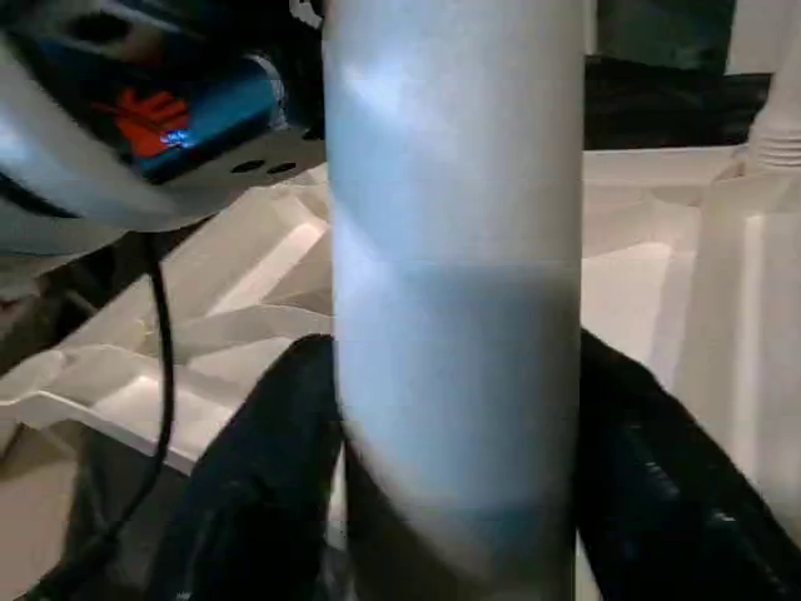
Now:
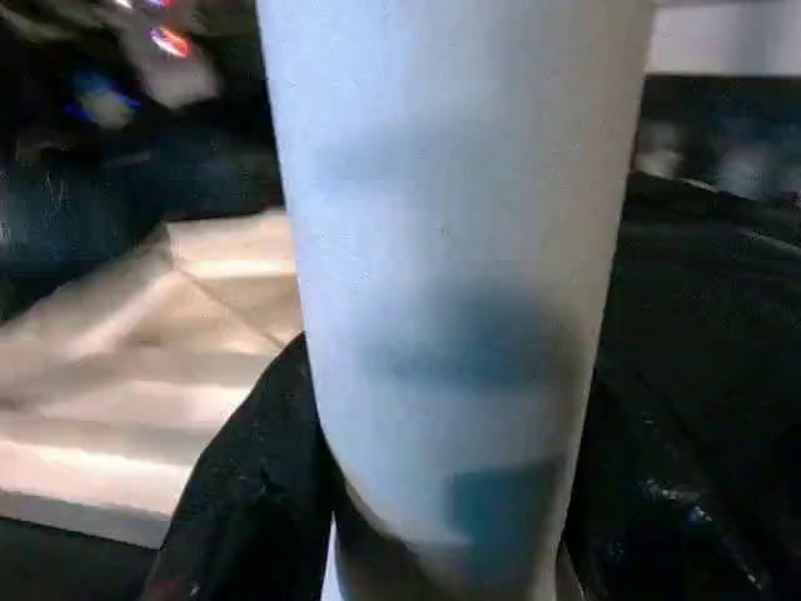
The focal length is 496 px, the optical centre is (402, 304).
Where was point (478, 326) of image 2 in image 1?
moved
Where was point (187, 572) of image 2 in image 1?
on the gripper
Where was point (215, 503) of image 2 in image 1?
on the gripper
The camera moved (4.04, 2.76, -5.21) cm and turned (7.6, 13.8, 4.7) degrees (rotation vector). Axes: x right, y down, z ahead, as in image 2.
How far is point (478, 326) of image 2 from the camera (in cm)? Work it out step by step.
Match in image 1: it moved, so can't triangulate
Depth ≈ 6.1 cm
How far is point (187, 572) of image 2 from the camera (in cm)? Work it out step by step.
Match in image 1: it moves with the camera, so can't triangulate
Depth ≈ 5.6 cm
